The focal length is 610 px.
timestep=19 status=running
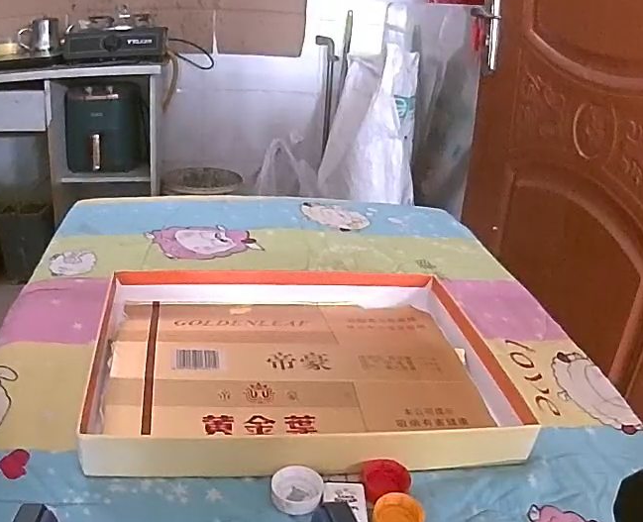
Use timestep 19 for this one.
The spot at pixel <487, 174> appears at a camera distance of one hundred twenty-five centimetres.
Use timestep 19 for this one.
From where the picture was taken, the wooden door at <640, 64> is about seventy-seven centimetres away.
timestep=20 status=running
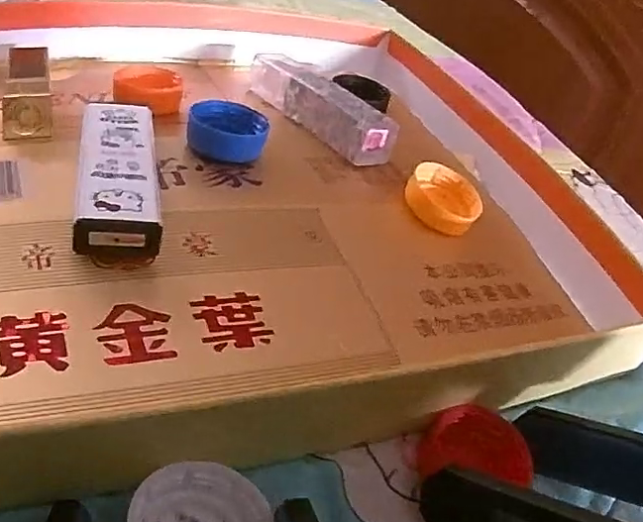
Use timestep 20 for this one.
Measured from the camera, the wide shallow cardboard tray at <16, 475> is ten centimetres away.
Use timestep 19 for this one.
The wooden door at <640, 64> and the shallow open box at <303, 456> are seventy-six centimetres apart.
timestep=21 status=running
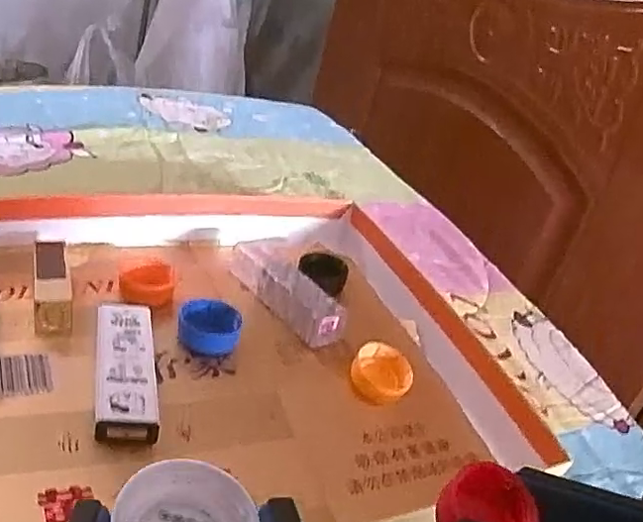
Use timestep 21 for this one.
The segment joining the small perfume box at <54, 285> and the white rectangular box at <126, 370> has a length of six centimetres.
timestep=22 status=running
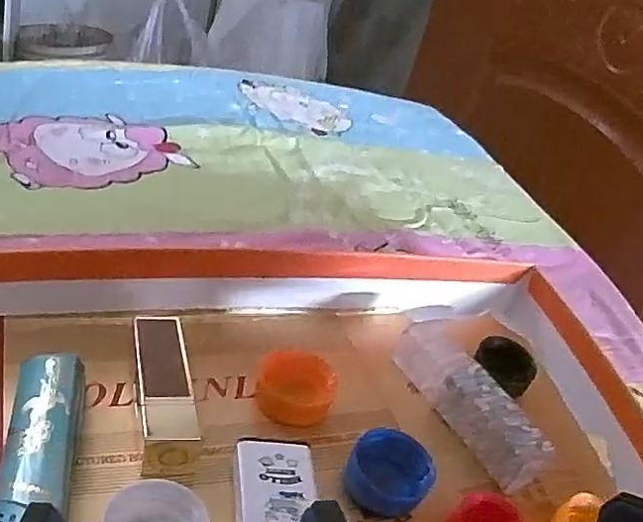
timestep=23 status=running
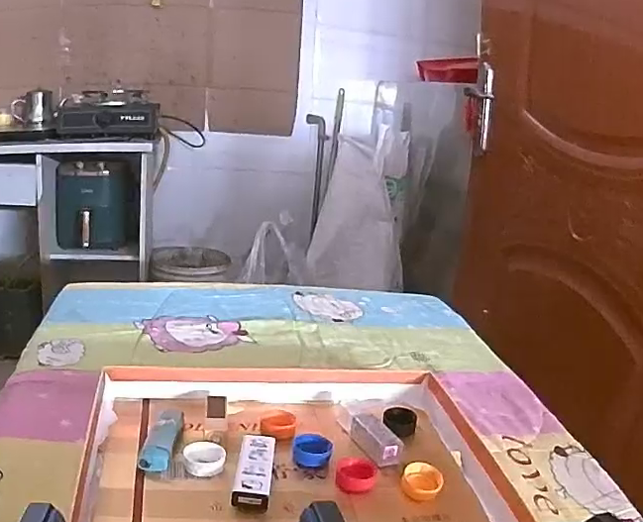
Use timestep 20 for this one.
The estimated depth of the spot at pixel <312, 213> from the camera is twenty-one centimetres.
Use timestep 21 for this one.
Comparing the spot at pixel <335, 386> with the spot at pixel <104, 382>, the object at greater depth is the spot at pixel <335, 386>.
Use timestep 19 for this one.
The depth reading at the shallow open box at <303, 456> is thirty-five centimetres.
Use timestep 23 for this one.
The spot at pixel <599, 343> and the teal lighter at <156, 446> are seventy-one centimetres apart.
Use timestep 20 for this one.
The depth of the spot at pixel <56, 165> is nineteen centimetres.
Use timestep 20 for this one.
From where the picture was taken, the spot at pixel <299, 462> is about fourteen centimetres away.
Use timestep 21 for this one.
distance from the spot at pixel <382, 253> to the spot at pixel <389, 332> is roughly six centimetres
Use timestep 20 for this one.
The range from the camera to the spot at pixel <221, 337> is sixteen centimetres.
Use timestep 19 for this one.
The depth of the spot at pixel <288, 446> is thirty-four centimetres.
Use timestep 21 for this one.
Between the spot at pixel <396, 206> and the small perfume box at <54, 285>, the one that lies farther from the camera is the spot at pixel <396, 206>.
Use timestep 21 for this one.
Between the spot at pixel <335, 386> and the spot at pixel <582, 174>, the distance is fifty-three centimetres.
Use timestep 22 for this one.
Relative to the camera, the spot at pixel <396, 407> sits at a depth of twenty-four centimetres.
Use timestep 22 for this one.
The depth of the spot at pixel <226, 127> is forty-two centimetres.
